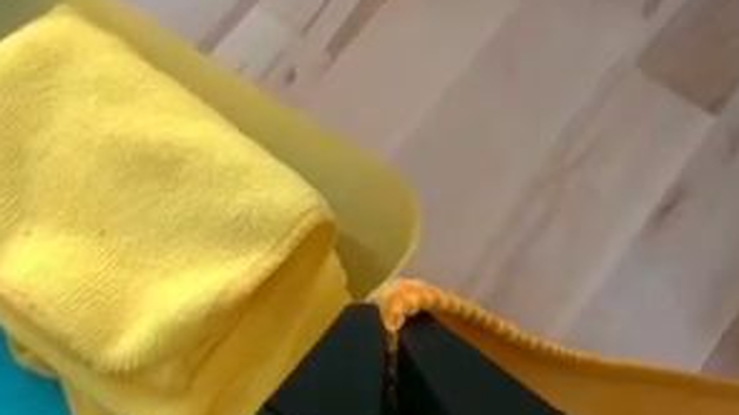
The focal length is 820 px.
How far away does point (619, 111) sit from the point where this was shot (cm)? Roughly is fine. 32
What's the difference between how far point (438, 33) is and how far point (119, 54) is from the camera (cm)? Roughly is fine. 5
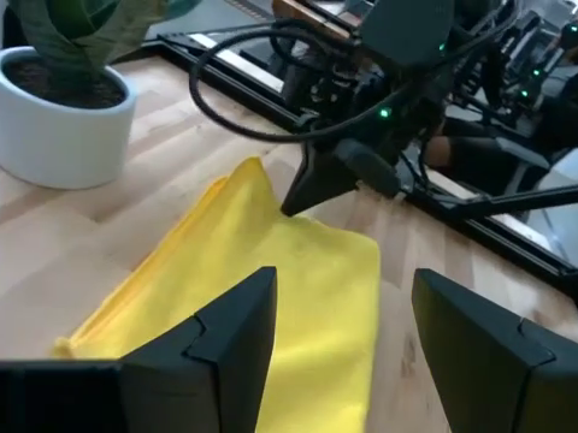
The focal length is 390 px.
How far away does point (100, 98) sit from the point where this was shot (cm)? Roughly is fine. 33
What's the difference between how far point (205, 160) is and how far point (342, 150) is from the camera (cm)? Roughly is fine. 11
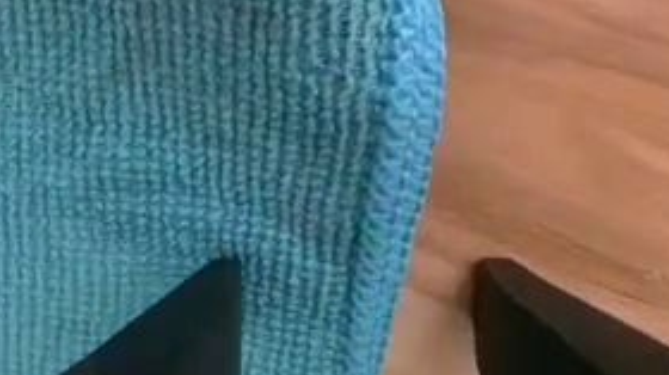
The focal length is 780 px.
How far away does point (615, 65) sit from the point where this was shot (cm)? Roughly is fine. 9
